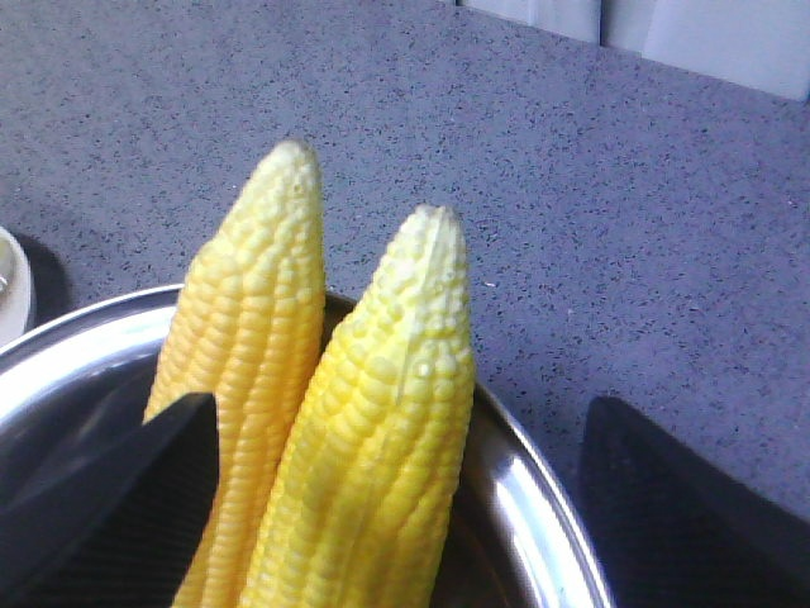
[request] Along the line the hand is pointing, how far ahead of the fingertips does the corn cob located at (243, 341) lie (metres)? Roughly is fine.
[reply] 0.05 m
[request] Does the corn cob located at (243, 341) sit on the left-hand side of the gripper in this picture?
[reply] yes
